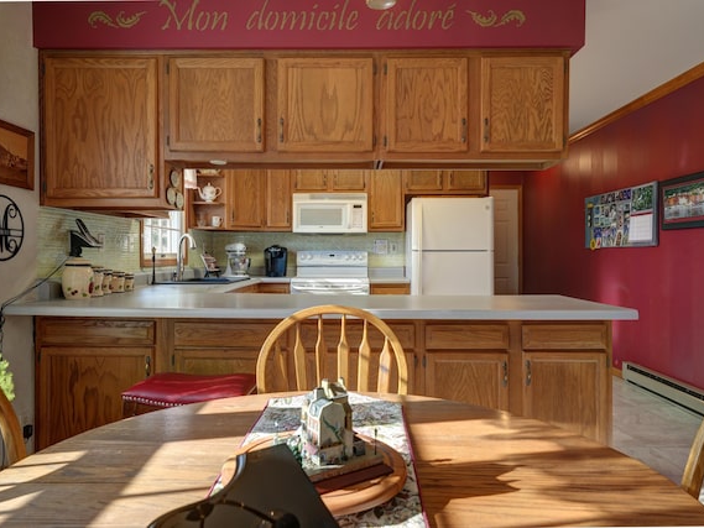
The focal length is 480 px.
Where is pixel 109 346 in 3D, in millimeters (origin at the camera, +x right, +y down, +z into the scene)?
(-1163, 397, 2288)

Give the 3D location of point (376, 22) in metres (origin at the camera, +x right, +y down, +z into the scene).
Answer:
(0.13, -1.24, 2.48)

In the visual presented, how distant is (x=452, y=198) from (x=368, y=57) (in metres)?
2.31

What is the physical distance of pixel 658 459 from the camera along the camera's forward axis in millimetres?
2630

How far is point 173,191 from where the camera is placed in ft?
8.84

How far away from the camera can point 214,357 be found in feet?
7.46

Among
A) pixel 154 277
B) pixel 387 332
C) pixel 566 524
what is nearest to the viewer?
pixel 566 524

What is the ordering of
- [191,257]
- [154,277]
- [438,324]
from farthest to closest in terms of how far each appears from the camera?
[191,257]
[154,277]
[438,324]

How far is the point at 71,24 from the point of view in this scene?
2422mm

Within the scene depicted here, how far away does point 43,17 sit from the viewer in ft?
7.89

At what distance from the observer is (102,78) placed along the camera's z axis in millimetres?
2498

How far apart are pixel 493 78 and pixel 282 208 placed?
2.75 m

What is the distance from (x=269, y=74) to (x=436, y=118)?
91cm

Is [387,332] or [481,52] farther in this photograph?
[481,52]

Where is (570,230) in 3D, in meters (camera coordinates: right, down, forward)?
(2.45, -0.37, 5.44)

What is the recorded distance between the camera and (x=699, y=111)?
346 cm

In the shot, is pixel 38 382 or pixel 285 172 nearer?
pixel 38 382

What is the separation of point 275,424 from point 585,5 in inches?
107

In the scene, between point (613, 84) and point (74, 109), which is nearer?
point (74, 109)

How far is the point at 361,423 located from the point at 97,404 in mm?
1811

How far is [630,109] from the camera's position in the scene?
14.0 ft

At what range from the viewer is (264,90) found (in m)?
2.52

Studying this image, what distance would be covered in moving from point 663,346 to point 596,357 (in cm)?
219
